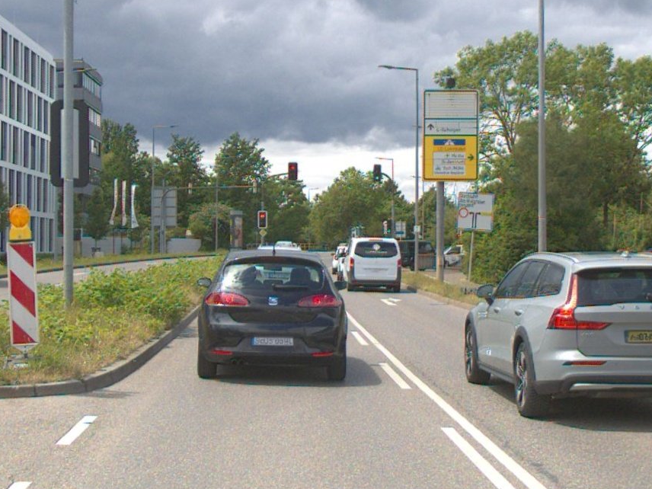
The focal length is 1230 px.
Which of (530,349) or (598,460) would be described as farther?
(530,349)

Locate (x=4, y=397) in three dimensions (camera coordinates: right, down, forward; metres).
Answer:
(-3.09, 1.40, 11.78)

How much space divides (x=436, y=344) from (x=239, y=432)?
977 cm

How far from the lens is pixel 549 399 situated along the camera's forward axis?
1097 centimetres

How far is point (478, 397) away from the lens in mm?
12771

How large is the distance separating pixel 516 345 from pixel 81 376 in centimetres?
440

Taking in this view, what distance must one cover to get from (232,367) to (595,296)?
15.3ft

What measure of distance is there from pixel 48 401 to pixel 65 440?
2345 millimetres

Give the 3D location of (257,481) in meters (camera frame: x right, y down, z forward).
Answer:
(-0.45, 1.47, 7.99)

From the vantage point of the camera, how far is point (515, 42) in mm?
67314

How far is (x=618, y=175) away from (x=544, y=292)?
191 ft

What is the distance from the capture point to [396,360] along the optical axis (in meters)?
16.8

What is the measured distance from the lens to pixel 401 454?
9269mm

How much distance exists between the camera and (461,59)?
68.1m

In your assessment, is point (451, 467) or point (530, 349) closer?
point (451, 467)

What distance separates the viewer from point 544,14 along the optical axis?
1114 inches

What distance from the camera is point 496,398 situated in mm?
12672

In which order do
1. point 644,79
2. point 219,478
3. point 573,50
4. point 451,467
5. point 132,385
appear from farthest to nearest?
point 573,50, point 644,79, point 132,385, point 451,467, point 219,478

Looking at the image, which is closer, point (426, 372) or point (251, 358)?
point (251, 358)

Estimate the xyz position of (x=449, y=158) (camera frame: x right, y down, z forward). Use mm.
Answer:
(4908, -3292, 49392)

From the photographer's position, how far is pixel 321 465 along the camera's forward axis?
8.74 m

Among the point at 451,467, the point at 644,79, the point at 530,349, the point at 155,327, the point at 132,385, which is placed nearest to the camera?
the point at 451,467

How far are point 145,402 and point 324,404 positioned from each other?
172 centimetres
